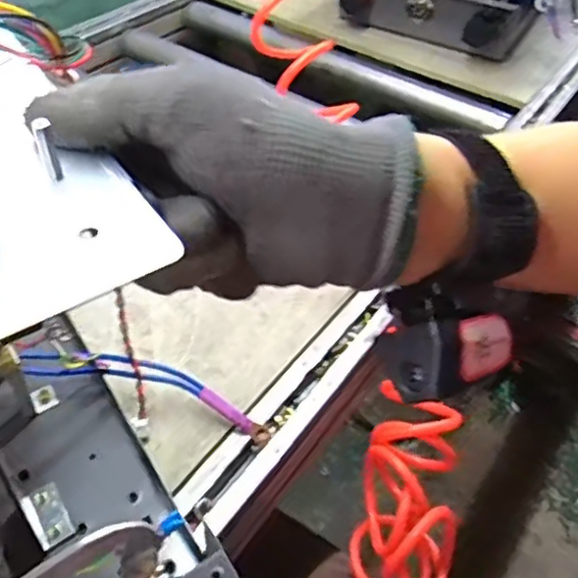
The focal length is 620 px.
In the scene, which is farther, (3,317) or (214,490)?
(214,490)

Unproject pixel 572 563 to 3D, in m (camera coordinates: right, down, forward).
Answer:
(0.470, 0.447, 1.107)

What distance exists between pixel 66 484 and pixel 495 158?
34.9 centimetres

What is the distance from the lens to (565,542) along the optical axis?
1.14 m

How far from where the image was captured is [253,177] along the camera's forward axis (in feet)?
0.63

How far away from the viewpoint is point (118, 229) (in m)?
0.18

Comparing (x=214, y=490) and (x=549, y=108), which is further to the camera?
(x=549, y=108)

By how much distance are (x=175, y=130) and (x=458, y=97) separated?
72.5 centimetres

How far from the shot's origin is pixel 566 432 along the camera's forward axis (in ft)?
4.25

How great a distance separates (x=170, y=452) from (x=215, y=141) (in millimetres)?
325

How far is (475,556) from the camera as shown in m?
1.21

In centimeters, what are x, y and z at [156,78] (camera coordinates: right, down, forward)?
(-4.1, -6.6, 18.4)

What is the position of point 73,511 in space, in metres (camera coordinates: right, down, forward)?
(-0.139, 0.140, 0.418)

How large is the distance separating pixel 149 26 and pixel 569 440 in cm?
111.4

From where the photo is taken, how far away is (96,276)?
167mm

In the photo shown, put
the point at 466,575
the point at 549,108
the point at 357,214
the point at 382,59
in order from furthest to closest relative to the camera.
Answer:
the point at 466,575 → the point at 382,59 → the point at 549,108 → the point at 357,214

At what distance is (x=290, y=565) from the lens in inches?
23.03

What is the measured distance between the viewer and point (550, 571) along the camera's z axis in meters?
1.09

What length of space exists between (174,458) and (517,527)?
0.99 metres

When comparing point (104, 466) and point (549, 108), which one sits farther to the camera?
point (549, 108)

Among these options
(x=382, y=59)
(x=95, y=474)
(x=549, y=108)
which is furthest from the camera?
(x=382, y=59)

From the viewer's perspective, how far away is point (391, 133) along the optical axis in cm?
21.2

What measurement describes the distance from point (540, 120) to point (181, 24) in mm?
618
